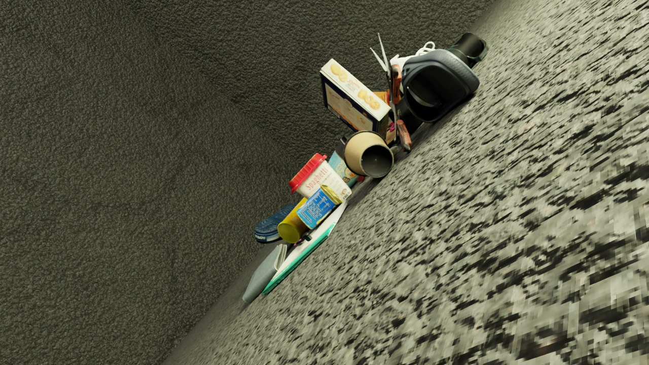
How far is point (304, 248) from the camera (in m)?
0.938
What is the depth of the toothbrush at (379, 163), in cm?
101.2
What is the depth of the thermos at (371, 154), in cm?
88.2
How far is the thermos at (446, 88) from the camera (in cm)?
97.9
